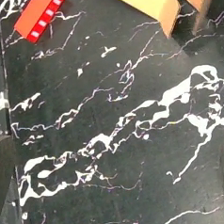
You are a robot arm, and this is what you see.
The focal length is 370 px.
In terms of distance to the camera, which is greater: the spot at (9, 26) or the spot at (111, 193)?
spot at (9, 26)
Which has the larger depth value, the spot at (190, 45) or the spot at (62, 82)?
spot at (62, 82)
Could you estimate how much farther the spot at (75, 39) is from the camera than the spot at (176, 69)? Use inches.
2.8
What distance separates the spot at (77, 158) from the camera? Use inches.
12.9
Estimate the true distance between the spot at (190, 45) and the spot at (77, 158). Use inches.
5.4
